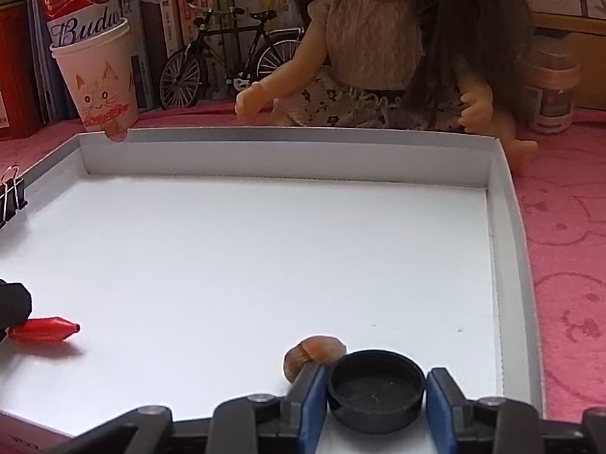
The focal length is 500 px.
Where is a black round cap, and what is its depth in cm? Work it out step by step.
Location: (376, 390)
Edges: (373, 434), (378, 350)
Size in the image = √((378 − 373)² + (434 − 350)²) = 84 px
Real size ≈ 2.8 cm
Depth = focal length × real size / size in the image = 500 × 2.8 / 84 = 16.7 cm
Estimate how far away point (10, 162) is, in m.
0.389
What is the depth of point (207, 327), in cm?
20.9
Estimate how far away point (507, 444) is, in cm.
7.9
